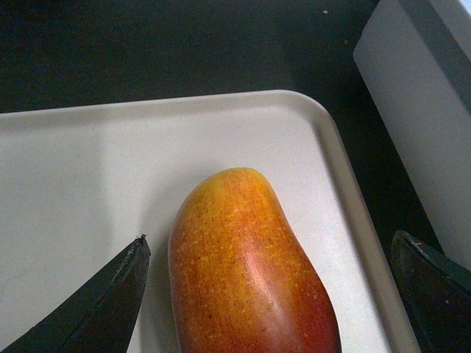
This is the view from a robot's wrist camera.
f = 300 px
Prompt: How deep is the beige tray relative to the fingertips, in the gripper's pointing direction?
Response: 7.9cm

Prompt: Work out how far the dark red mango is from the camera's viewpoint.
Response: 10.0cm

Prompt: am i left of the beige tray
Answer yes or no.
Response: no

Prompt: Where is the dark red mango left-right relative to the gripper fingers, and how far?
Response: left by 0.6cm

